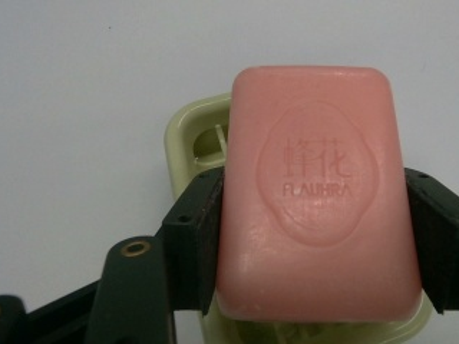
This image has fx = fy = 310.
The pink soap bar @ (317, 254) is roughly 5 cm across.
